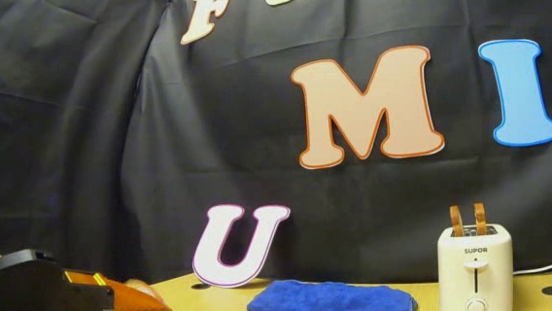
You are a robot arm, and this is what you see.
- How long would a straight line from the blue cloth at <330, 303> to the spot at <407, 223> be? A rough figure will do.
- I get 305 mm.
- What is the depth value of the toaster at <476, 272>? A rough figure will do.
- Approximately 361 mm.
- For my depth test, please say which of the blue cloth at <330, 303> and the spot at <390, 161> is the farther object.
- Probably the spot at <390, 161>.
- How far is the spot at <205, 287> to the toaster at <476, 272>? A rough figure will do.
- Looks like 742 mm.
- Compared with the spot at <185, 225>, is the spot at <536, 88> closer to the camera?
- Yes.
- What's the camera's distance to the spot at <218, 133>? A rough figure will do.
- It's about 1034 mm away.
